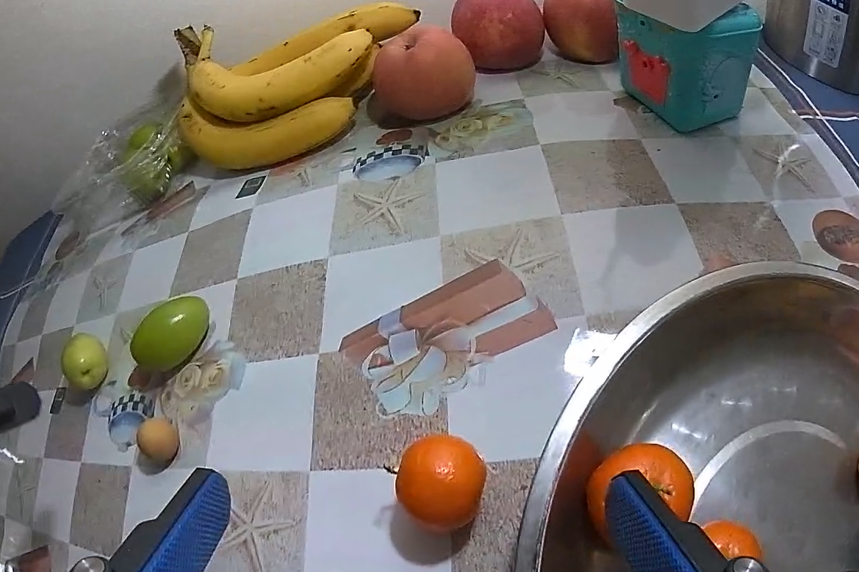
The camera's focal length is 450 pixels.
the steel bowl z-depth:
6.1 inches
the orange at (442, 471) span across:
1.2 inches
